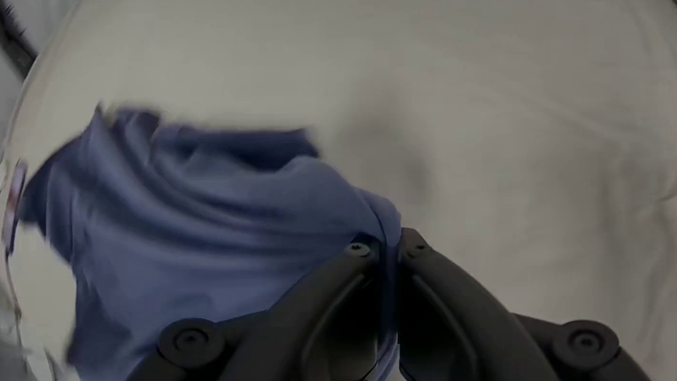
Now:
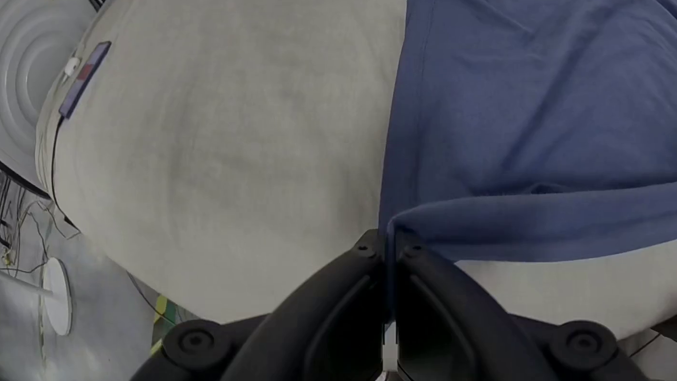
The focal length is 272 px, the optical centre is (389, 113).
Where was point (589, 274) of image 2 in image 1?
out of view
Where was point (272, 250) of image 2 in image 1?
out of view
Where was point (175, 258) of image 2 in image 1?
out of view
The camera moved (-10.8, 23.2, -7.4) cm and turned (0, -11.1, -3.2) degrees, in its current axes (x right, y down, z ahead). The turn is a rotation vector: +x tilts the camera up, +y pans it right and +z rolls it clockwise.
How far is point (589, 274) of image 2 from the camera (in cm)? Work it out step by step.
In image 1: out of view, so can't triangulate
Estimated depth ≈ 12.8 cm
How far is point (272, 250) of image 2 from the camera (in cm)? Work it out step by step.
In image 1: out of view, so can't triangulate
Estimated depth ≈ 15.3 cm
